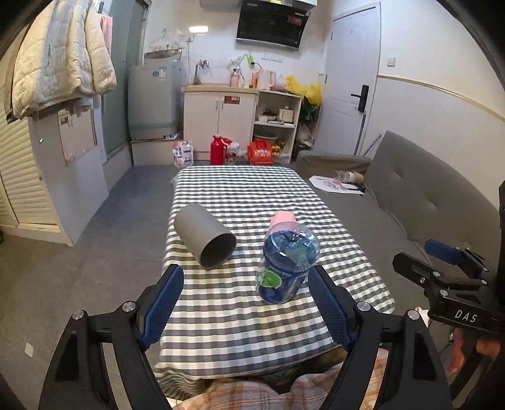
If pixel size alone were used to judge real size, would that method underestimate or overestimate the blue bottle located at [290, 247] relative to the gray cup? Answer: overestimate
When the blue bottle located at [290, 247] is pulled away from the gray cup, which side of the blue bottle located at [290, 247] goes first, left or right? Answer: right
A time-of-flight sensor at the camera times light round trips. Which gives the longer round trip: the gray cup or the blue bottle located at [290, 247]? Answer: the gray cup
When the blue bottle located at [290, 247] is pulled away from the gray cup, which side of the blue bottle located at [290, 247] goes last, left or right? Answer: left
